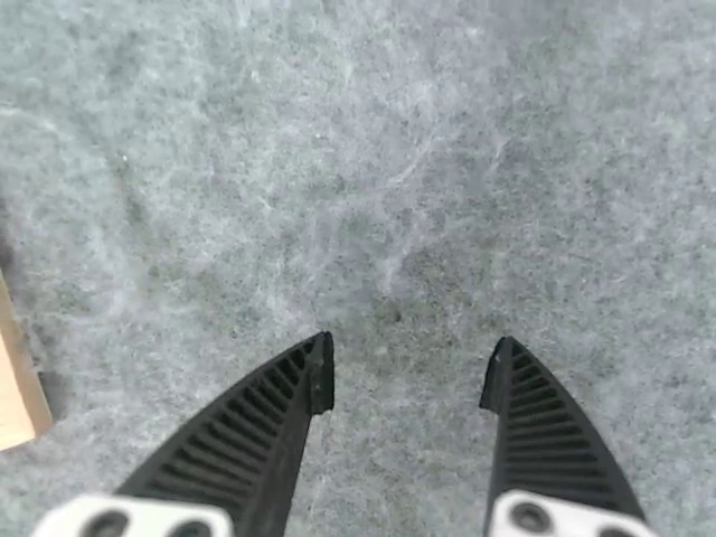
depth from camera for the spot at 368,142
151 millimetres.
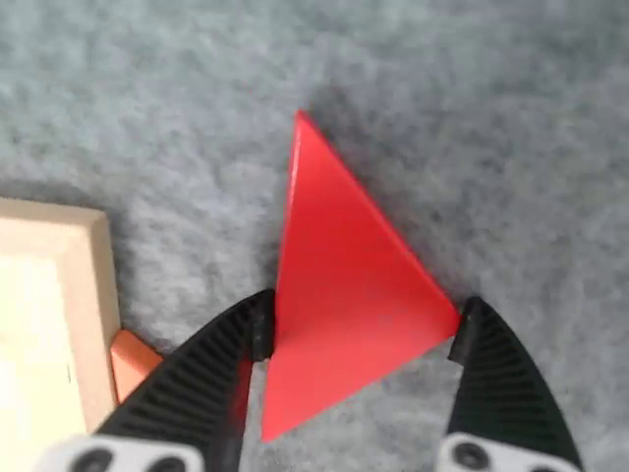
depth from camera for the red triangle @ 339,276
106 millimetres.
